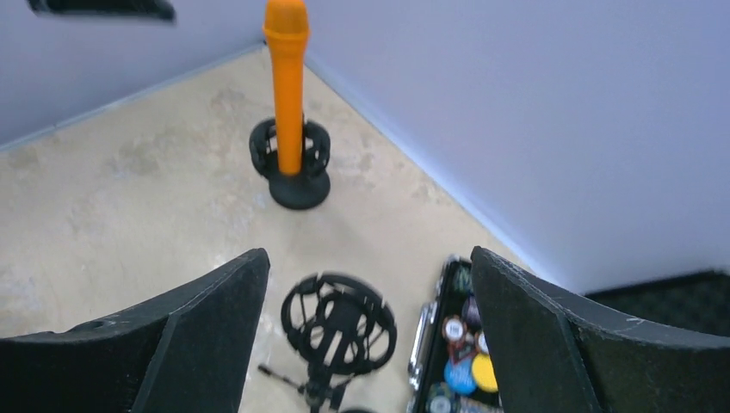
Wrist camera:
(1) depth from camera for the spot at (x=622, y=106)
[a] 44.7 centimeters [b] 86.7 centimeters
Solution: [a] 44.7 centimeters
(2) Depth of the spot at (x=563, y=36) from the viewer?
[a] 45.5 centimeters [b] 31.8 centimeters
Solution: [a] 45.5 centimeters
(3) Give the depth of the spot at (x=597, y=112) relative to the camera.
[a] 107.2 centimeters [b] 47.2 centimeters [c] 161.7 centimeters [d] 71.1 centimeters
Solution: [b] 47.2 centimeters
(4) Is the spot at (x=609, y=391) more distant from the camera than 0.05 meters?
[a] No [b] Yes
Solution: [b] Yes
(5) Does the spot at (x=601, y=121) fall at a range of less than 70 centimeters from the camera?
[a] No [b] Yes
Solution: [b] Yes
